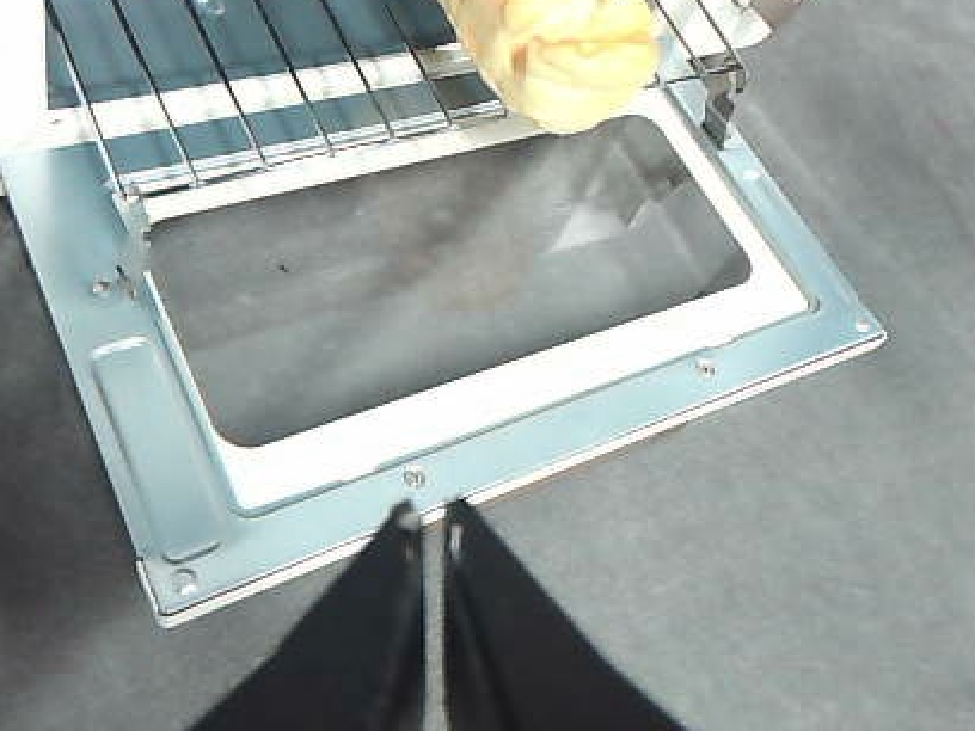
Input: How big is the gap between the gripper tips and the bread?
[1] 244 millimetres
[2] 171 millimetres
[3] 347 millimetres
[4] 120 millimetres
Output: [1]
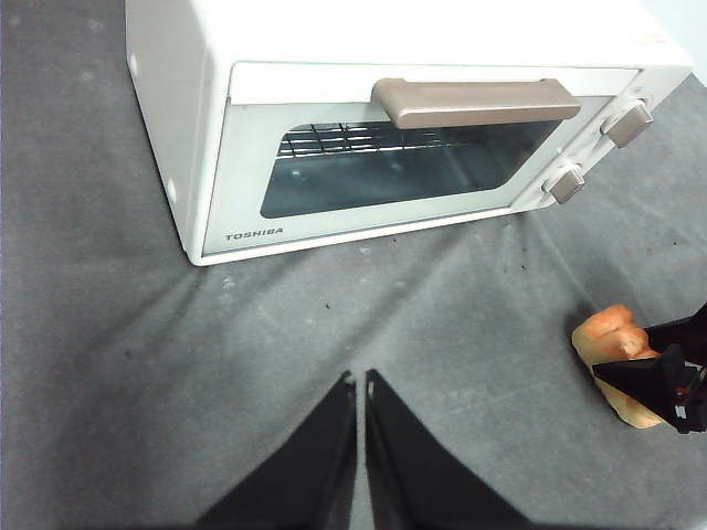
Input: How big is the gap between the gripper tips and the golden-orange bread?
[1] 370 millimetres
[2] 583 millimetres
Output: [1]
